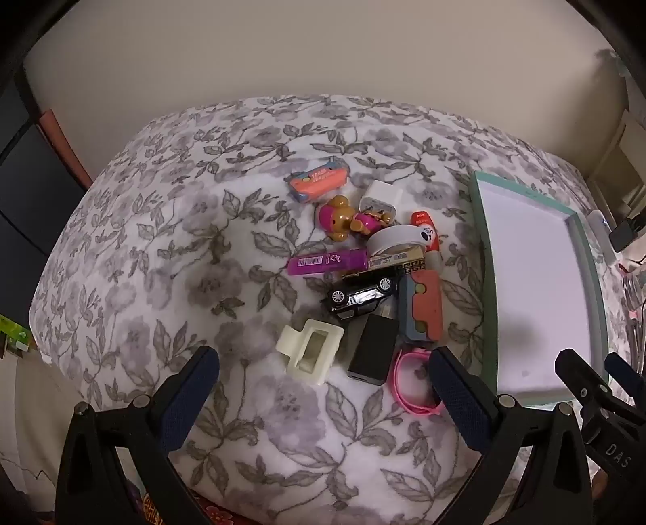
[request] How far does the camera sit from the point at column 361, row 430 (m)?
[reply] 0.184 m
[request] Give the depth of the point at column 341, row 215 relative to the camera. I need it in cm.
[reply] 24.3 cm
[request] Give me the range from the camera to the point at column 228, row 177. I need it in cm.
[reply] 33.4 cm
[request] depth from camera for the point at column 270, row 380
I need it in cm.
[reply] 20.8 cm
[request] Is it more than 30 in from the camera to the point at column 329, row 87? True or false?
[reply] false
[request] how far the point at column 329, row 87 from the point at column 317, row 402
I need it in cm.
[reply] 58.0 cm
